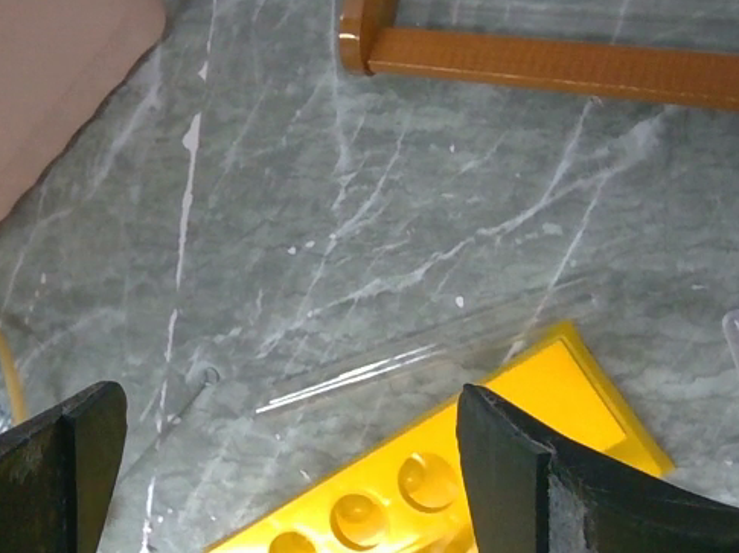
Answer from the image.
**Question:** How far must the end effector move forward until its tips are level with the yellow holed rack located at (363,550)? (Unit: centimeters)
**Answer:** 1.1 centimeters

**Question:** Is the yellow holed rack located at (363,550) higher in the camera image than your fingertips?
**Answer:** no

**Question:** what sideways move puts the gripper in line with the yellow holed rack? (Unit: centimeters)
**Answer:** 2.4 centimeters right

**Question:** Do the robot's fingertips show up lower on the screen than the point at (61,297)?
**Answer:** yes

